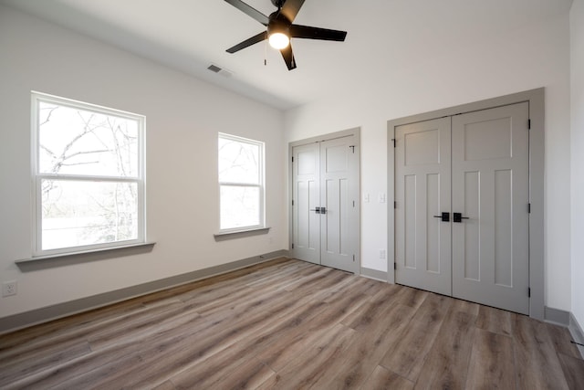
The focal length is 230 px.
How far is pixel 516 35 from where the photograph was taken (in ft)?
8.02

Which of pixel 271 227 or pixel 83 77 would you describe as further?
pixel 271 227

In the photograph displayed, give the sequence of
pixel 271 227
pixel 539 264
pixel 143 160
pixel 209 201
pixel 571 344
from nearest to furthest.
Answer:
1. pixel 571 344
2. pixel 539 264
3. pixel 143 160
4. pixel 209 201
5. pixel 271 227

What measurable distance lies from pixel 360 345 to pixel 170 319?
190 cm

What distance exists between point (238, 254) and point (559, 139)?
4.23 m

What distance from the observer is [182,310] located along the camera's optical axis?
101 inches

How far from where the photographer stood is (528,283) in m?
2.39

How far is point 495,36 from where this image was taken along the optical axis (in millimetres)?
2547

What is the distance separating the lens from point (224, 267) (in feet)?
12.4

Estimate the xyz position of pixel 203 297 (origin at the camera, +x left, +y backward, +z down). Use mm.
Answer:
(1105, -2891, 1283)

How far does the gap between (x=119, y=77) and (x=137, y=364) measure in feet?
9.91

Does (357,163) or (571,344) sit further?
(357,163)

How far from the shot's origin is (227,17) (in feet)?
7.51

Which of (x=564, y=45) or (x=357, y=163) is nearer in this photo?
(x=564, y=45)

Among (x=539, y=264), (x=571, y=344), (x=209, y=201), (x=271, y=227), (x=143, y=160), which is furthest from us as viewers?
(x=271, y=227)

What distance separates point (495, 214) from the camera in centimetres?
258

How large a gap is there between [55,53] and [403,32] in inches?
144

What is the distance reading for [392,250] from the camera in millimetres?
3301

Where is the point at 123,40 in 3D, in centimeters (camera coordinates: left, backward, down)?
(192, -263, -176)

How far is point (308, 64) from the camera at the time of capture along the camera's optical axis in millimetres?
3105

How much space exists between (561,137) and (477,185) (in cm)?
78

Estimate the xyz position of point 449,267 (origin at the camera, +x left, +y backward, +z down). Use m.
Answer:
(-1.95, -2.86, 0.89)

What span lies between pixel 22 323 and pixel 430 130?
4909mm
